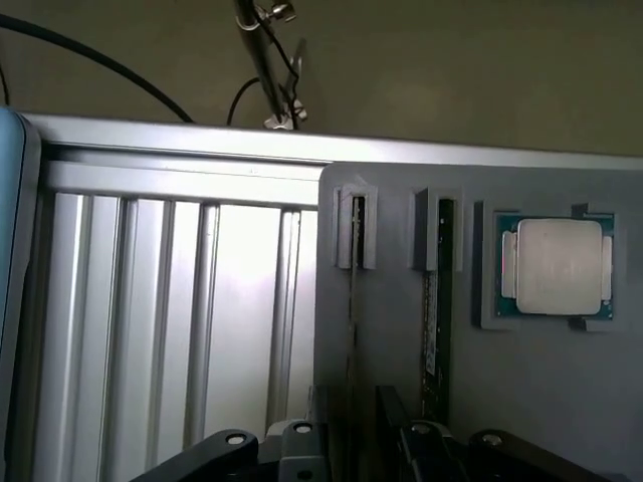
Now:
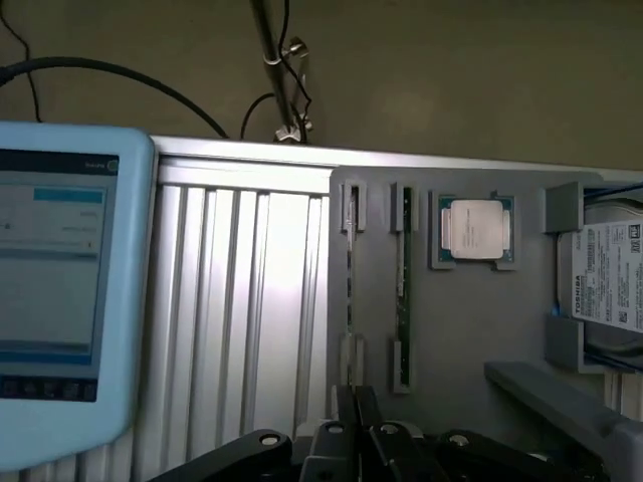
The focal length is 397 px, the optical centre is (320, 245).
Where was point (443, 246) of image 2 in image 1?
[504, 293]
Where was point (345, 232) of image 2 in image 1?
[342, 270]
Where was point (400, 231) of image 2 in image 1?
[432, 269]
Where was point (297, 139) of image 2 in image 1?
[288, 129]
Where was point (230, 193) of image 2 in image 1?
[159, 204]
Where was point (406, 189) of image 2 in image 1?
[444, 201]
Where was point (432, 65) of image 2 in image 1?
[443, 52]
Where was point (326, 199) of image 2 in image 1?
[310, 214]
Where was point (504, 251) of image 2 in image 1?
[603, 303]
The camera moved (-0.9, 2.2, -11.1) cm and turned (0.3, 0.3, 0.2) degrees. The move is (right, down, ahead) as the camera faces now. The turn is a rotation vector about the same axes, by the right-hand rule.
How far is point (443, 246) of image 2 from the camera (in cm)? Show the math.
Match in image 1: (504, 293)
Lens distortion: small
Without the rotation = (504, 293) rotated by (-0.3, -0.3, -0.2) degrees = (502, 294)
Parallax in x = 502 − 443 = 59 px
Pixels from centre = 502 − 320 = 182 px
Depth = (focal length × move right − pixels from centre × move ahead) / parallax = (397 × (-0.9) − 182 × (-11.1)) / 59 = (-357.3 − (-2020.2)) / 59 = 1662.9 / 59 = 28.2 cm
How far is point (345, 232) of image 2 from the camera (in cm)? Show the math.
Match in image 1: (342, 270)
Lens distortion: small
Without the rotation = (342, 270) rotated by (-0.3, -0.3, -0.2) degrees = (340, 272)
Parallax in y = 272 − 232 = 40 px
Pixels from centre = 272 − 245 = 27 px
Depth = (focal length × move down − pixels from centre × move ahead) / parallax = (397 × 2.2 − 27 × (-11.1)) / 40 = (873.4 − (-299.7)) / 40 = 1173.1 / 40 = 29.3 cm
